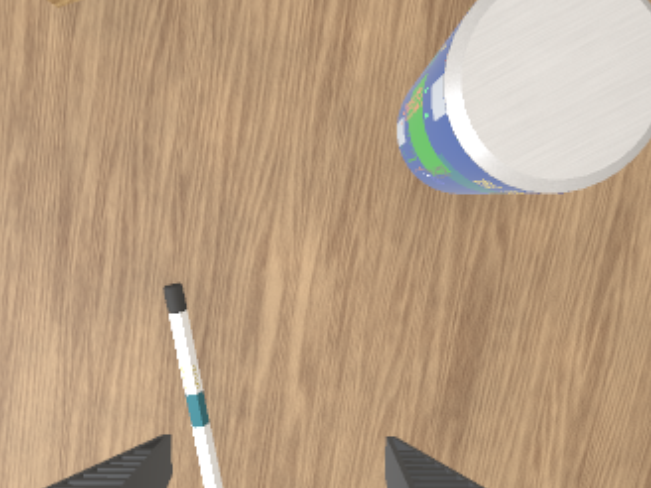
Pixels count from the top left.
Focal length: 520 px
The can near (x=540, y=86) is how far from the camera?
Seen from the camera, the can near (x=540, y=86) lies at a depth of 15.2 centimetres.
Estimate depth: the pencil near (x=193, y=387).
The pencil near (x=193, y=387) appears at a camera distance of 27.8 centimetres.
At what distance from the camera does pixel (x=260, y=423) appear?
The estimated depth of pixel (x=260, y=423) from the camera is 28.9 centimetres.
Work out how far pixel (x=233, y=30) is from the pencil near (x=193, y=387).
The estimated distance from the pencil near (x=193, y=387) to pixel (x=233, y=30) is 18.9 centimetres.
